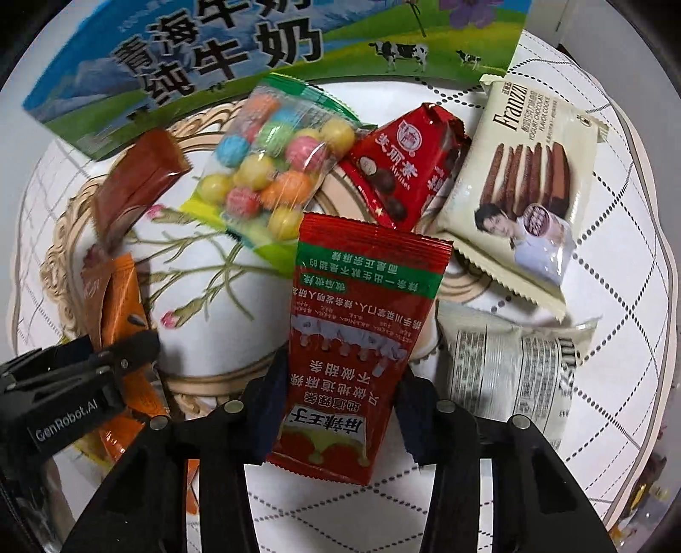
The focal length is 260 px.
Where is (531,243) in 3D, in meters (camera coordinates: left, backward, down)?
(-0.086, -0.092, -0.019)

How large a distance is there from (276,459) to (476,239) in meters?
0.13

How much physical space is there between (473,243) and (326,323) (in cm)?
7.2

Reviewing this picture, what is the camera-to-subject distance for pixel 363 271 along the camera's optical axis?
0.08m

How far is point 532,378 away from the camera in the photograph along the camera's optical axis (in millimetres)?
89

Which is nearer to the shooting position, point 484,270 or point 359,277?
point 359,277

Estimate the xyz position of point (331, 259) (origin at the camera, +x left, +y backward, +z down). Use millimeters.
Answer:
(2, -78, -8)

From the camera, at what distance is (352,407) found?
9.3 cm

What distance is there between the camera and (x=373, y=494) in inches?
4.24

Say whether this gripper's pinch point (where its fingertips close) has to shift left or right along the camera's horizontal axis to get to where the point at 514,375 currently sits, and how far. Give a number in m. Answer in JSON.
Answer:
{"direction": "right", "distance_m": 0.077}

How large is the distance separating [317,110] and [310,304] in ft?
0.34

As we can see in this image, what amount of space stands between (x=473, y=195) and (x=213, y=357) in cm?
15.1

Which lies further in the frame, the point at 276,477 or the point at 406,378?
the point at 276,477

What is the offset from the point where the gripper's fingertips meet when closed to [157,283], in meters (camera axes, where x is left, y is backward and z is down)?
(0.111, -0.003, -0.039)

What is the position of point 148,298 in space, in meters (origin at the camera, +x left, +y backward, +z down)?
(0.119, -0.133, 0.007)

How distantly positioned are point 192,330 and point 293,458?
0.09 m

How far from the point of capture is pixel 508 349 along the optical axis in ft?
0.31

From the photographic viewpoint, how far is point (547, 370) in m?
0.09

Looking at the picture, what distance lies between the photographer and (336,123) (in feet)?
0.38

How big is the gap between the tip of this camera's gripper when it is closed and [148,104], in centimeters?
24.0

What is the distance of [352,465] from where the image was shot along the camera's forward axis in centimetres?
9.7

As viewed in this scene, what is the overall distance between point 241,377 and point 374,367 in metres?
0.07

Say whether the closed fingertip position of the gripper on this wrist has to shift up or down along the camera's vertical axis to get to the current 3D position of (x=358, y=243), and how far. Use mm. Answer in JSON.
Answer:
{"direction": "up", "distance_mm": 49}

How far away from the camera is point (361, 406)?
93 millimetres
